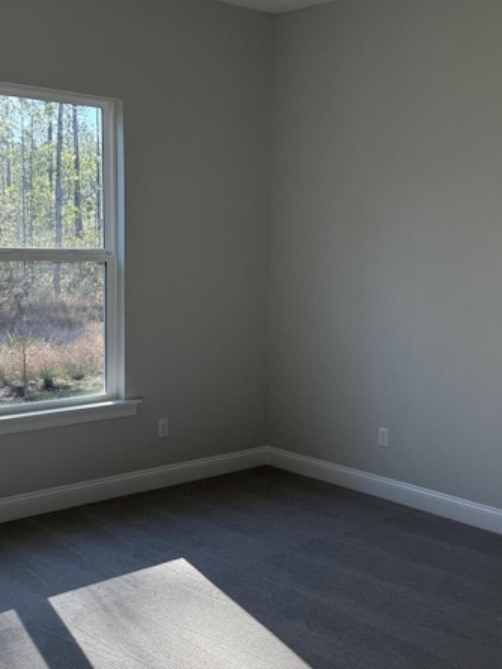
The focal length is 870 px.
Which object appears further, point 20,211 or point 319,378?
point 319,378

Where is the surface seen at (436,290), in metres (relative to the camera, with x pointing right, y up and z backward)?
(0.96, 0.22, -4.54)

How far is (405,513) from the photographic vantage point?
4602mm

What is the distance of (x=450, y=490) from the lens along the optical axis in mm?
4530

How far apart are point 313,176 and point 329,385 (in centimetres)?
123

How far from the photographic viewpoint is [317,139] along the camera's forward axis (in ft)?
16.7

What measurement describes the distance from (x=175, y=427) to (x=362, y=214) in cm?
162

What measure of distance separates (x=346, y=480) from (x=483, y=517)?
94 centimetres

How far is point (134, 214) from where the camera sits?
472cm

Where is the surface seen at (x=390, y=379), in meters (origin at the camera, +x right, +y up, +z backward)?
(0.77, -0.25, -4.79)

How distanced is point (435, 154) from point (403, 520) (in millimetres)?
1896

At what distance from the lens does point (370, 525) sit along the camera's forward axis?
14.5ft

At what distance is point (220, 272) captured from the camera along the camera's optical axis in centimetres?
519

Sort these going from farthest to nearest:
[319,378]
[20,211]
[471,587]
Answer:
[319,378] → [20,211] → [471,587]

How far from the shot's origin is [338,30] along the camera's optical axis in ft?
16.1

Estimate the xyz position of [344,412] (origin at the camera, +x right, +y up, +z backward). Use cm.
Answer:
(55, -46, -506)

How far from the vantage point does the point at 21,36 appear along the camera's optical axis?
4220 mm

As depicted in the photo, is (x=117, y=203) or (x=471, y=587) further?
(x=117, y=203)

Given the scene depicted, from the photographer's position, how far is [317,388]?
5.22 meters

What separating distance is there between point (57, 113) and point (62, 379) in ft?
4.45

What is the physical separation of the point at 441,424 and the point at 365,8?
2.27 meters

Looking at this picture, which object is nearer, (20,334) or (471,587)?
(471,587)

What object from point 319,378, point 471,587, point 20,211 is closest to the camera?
point 471,587
